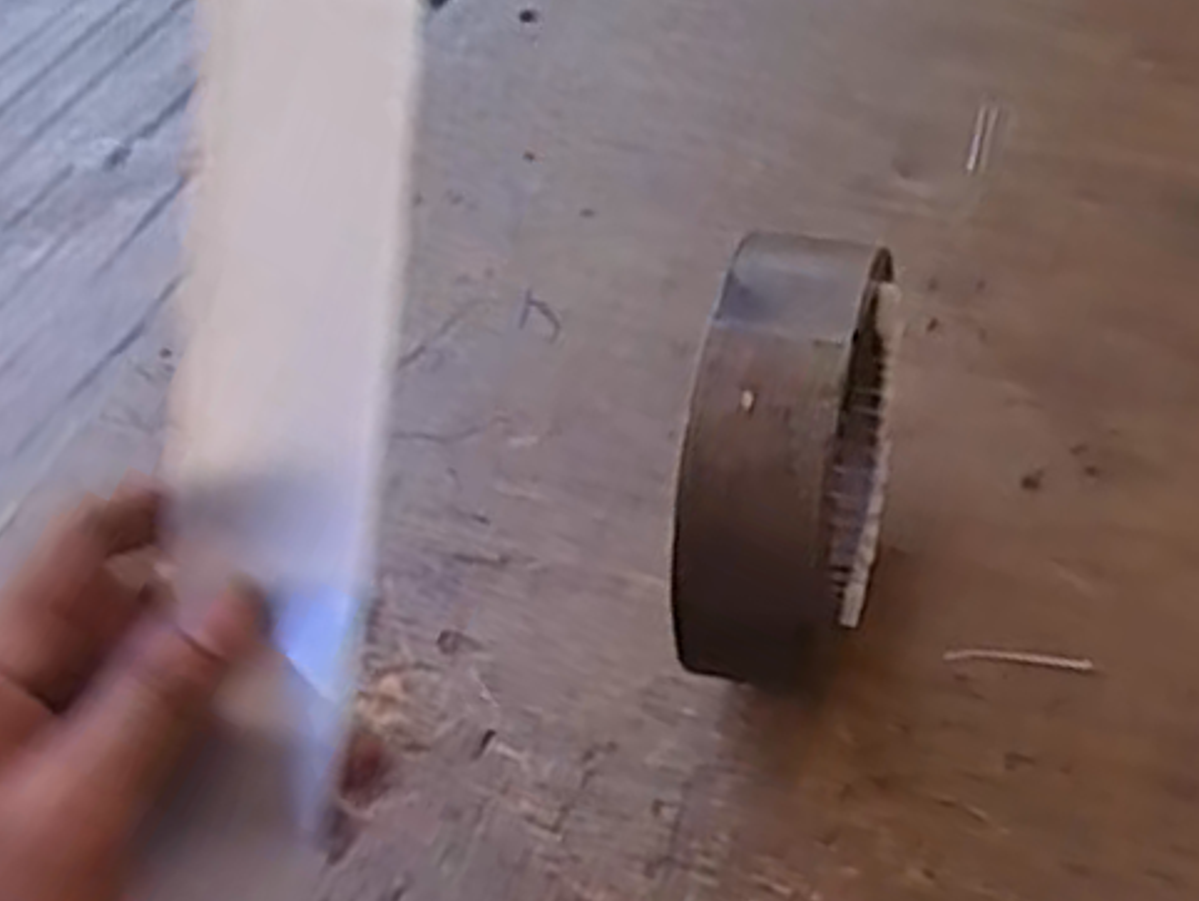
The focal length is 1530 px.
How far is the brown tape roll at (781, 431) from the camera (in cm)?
41.6
